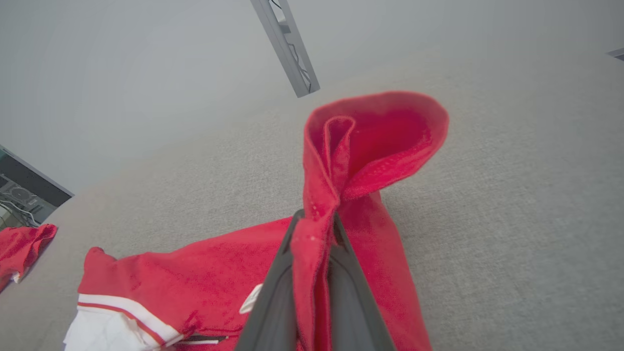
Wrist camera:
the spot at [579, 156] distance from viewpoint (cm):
16.8
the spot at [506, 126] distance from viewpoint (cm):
20.7
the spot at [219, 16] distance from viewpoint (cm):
58.4
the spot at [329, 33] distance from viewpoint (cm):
61.6
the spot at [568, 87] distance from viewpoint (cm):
21.6
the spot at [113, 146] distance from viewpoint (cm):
80.2
